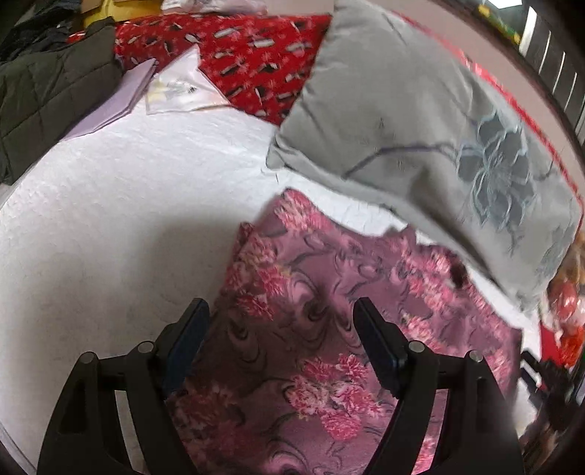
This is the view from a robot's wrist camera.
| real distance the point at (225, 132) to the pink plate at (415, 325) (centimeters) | Not found. |
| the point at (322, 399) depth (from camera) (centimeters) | 11 |
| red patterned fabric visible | Yes. |
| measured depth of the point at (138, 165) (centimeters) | 23 |
